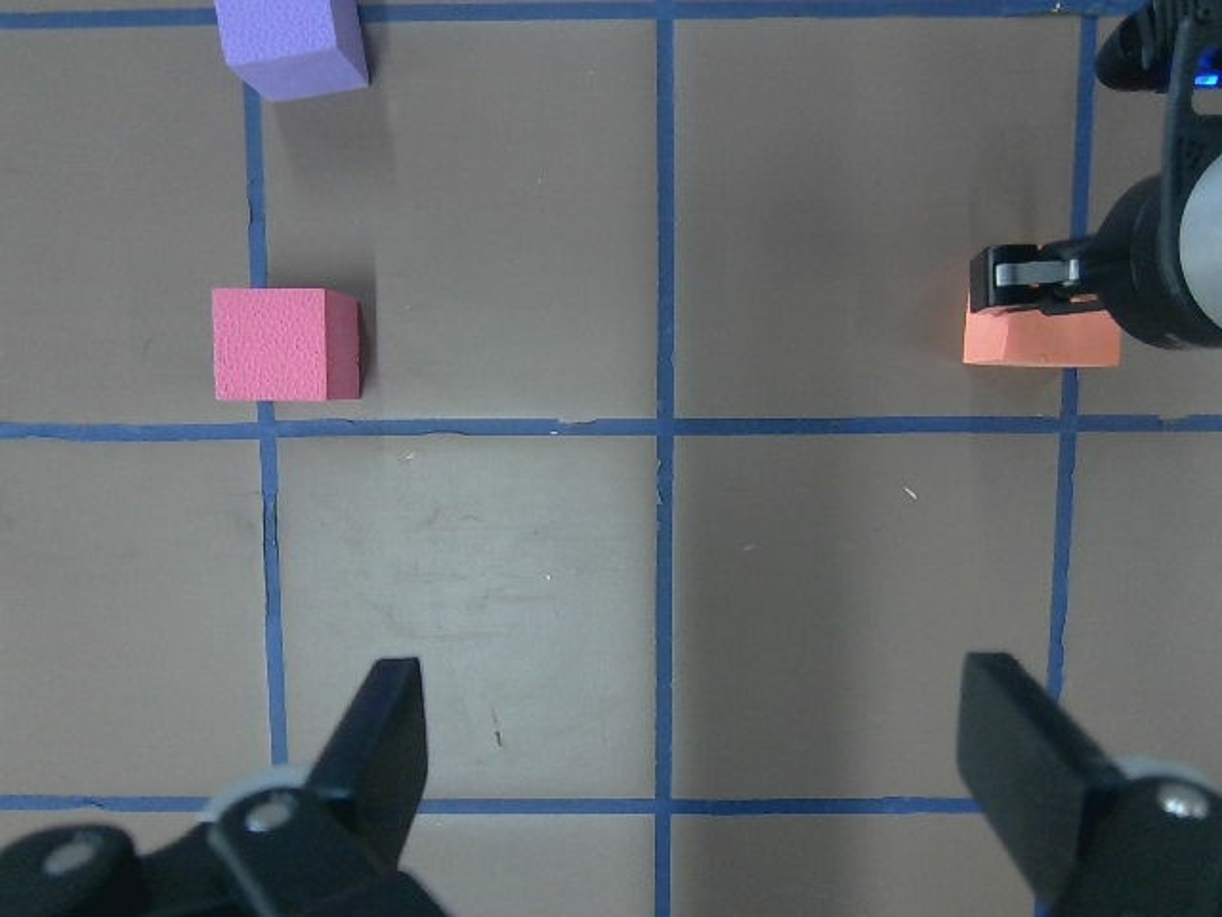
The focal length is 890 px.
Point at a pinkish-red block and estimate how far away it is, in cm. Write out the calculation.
Pixel: (287, 344)
Edges: (214, 344), (358, 344)
Size in the image = 358 - 214 = 144 px
Real size ~ 7.6 cm
Depth = focal length * real size / size in the image = 890 * 7.6 / 144 = 47.0 cm
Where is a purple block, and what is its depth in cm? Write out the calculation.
Pixel: (294, 48)
Edges: (224, 50), (363, 50)
Size in the image = 363 - 224 = 139 px
Real size ~ 7.4 cm
Depth = focal length * real size / size in the image = 890 * 7.4 / 139 = 47.4 cm
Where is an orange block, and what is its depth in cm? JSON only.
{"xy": [1020, 339], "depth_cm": 46.5}
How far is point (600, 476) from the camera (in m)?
0.54
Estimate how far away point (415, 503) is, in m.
0.54
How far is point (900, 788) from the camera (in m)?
0.55
